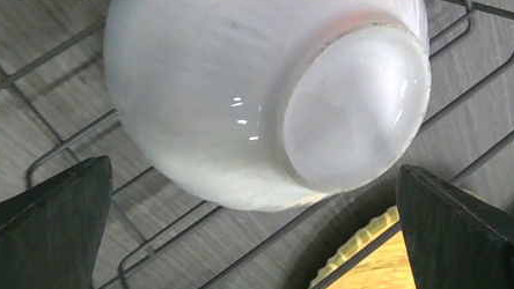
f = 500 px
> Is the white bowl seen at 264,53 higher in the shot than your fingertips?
yes
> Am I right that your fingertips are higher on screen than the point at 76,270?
yes
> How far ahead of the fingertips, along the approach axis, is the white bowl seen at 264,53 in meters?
0.014
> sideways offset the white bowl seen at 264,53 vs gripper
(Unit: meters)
right: 0.004
